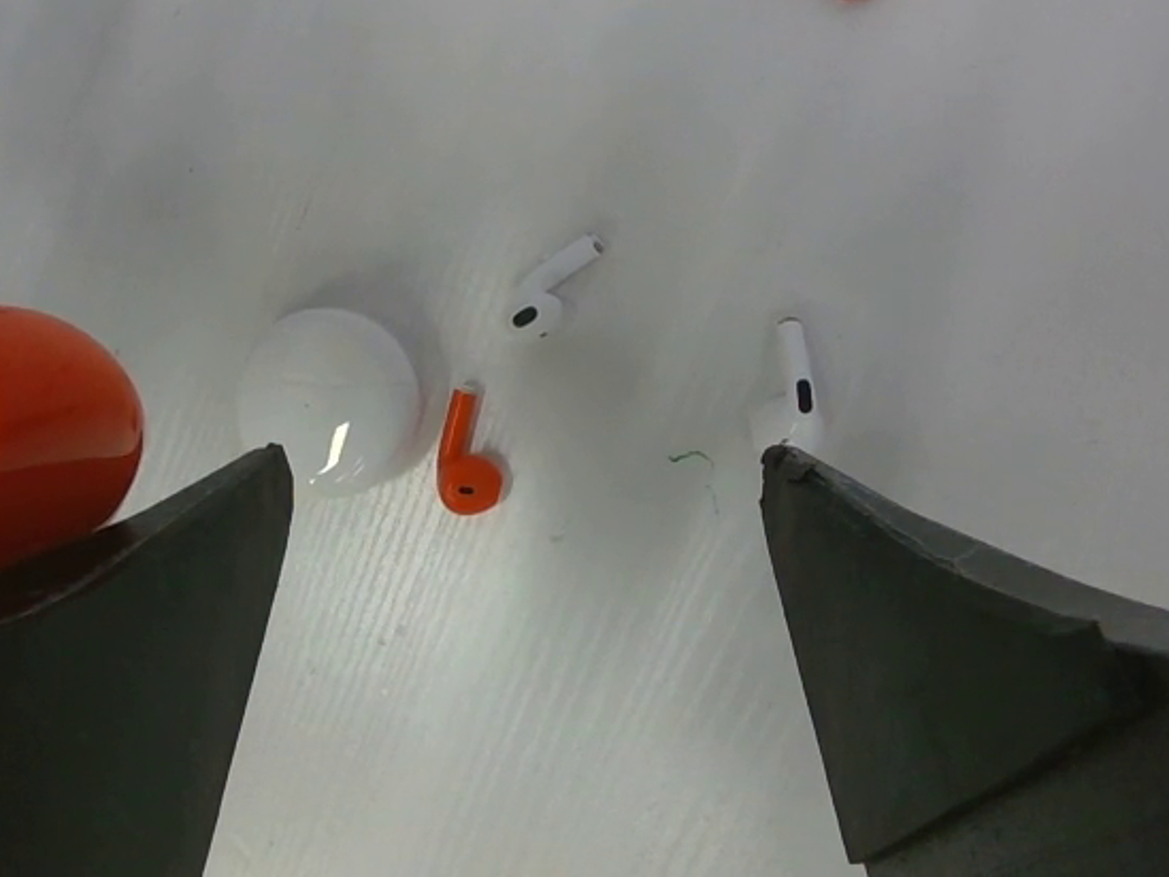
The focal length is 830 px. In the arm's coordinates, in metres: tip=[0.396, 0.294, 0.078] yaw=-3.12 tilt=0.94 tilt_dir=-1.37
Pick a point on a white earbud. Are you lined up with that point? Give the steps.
White earbud: at (537, 311)
Going straight down, the gripper lands at: (585, 442)
Error right in the picture ≈ -0.008 m
Error up in the picture ≈ 0.031 m
Picture right, in the arm's axes = (cos(yaw), sin(yaw)) = (cos(-3.12), sin(-3.12)) = (-1.000, -0.022)
Picture up, in the arm's axes = (-sin(yaw), cos(yaw)) = (0.022, -1.000)
Move = error right × picture right + error up × picture up = -0.008 × (-1.000, -0.022) + 0.031 × (0.022, -1.000) = (0.009, -0.031) m
New position = tip + move = (0.396, 0.294) + (0.009, -0.031) = (0.405, 0.263) m
Distance to move = √(0.009² + (-0.031)²) = 0.032 m
Lined up (within 0.02 m)? 0.032 ≥ 0.02, so no
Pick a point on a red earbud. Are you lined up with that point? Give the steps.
Red earbud: at (471, 482)
Going straight down, the gripper lands at: (585, 442)
Error right in the picture ≈ -0.027 m
Error up in the picture ≈ -0.010 m
Picture right, in the arm's axes = (cos(yaw), sin(yaw)) = (cos(-3.12), sin(-3.12)) = (-1.000, -0.022)
Picture up, in the arm's axes = (-sin(yaw), cos(yaw)) = (0.022, -1.000)
Move = error right × picture right + error up × picture up = -0.027 × (-1.000, -0.022) + (-0.010) × (0.022, -1.000) = (0.027, 0.011) m
New position = tip + move = (0.396, 0.294) + (0.027, 0.011) = (0.423, 0.305) m
Distance to move = √(0.027² + 0.011²) = 0.029 m
Lined up (within 0.02 m)? 0.029 ≥ 0.02, so no
